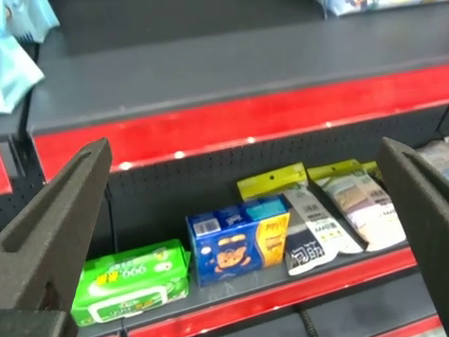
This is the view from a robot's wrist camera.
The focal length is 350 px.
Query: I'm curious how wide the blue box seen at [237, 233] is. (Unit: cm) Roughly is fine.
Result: 16
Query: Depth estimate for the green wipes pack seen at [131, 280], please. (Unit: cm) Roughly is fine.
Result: 52
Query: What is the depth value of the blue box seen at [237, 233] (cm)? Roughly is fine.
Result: 54
